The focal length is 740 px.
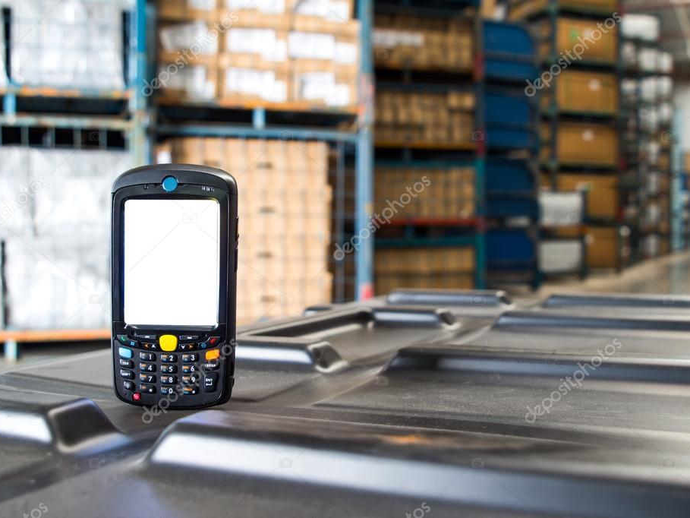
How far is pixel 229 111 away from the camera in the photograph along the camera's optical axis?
471 cm

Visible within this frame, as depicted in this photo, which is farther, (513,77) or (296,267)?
(513,77)

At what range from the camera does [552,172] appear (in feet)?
32.3

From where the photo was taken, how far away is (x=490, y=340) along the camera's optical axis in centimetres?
137

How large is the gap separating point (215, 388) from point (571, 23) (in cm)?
989

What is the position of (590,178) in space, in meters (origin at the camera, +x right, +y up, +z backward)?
(3.38, 1.10, -10.21)

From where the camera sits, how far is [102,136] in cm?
465

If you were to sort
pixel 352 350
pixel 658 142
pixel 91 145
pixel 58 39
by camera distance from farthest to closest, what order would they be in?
pixel 658 142
pixel 91 145
pixel 58 39
pixel 352 350

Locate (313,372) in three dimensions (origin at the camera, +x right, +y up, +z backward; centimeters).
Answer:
(-5, -16, -107)

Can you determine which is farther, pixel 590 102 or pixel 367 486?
pixel 590 102

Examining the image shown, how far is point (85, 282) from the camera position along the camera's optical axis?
416 cm

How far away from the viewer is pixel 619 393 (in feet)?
3.03

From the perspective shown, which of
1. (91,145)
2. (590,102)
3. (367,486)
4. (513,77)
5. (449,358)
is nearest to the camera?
(367,486)

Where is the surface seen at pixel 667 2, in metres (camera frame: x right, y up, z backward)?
(7.19, 5.71, -16.57)

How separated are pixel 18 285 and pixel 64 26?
4.77 feet

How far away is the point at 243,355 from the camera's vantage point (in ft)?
3.76

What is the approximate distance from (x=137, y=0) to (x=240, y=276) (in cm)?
165

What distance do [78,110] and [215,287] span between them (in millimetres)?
4249

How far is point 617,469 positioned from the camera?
0.55 metres

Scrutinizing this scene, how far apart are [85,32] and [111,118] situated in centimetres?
58

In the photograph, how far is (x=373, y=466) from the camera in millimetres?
584

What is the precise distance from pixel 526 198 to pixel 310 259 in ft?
13.4

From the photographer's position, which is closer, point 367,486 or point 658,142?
point 367,486
